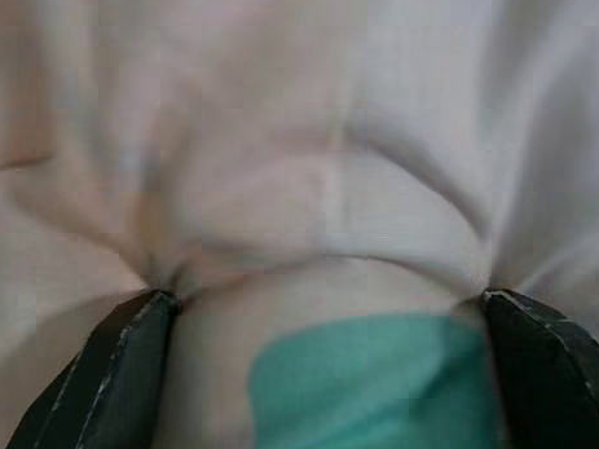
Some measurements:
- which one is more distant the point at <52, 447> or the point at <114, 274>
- the point at <114, 274>
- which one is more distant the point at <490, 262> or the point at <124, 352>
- the point at <490, 262>
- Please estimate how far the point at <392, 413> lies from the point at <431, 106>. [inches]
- about 2.1 inches
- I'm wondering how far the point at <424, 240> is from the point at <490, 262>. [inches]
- about 0.7 inches
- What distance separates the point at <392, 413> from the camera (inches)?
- about 3.4 inches
